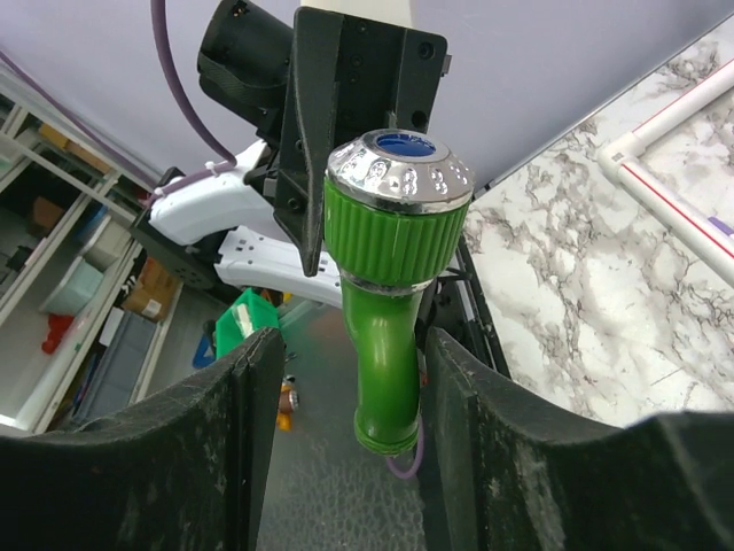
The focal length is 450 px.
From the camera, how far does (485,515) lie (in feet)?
0.220

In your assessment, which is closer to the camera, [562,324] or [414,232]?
[414,232]

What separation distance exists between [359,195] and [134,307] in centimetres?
246.4

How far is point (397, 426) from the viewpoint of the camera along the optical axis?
12.9 cm

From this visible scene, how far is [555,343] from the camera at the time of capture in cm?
49.2

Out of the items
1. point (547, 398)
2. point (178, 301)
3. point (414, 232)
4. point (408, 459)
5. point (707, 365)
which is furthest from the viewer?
point (178, 301)

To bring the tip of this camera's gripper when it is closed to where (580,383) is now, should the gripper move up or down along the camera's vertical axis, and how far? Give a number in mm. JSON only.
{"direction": "down", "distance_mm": 86}

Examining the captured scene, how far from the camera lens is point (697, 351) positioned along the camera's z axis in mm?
390

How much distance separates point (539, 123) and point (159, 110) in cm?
57.4

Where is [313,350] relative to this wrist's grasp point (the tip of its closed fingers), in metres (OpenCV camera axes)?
(-0.099, 0.113, 0.680)

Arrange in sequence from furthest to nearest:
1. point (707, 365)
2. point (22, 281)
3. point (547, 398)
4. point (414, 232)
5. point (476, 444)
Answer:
point (22, 281) > point (547, 398) > point (707, 365) > point (414, 232) > point (476, 444)

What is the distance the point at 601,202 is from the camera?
1.803 ft

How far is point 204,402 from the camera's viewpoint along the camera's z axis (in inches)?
3.30

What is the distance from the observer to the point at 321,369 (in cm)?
77.8

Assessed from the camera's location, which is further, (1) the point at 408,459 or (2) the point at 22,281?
(2) the point at 22,281

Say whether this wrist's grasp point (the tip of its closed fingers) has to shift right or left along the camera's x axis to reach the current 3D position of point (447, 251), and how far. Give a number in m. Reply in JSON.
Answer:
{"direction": "right", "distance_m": 0.026}

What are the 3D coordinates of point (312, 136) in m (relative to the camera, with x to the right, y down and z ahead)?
(-0.025, -0.062, 0.195)

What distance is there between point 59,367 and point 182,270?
72.54 inches

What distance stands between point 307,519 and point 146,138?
599 millimetres

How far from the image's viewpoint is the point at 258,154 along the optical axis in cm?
38.9

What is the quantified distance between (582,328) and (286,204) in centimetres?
37.6

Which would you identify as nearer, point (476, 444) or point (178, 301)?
point (476, 444)

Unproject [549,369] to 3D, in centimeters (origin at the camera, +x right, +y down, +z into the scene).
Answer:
(19.3, 9.7, 48.1)

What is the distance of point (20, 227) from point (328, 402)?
221.8cm

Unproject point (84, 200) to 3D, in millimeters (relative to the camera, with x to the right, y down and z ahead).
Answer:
(-1476, -404, 2294)

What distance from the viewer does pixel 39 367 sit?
201.6 cm

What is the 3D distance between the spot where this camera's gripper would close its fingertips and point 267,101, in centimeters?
19.9
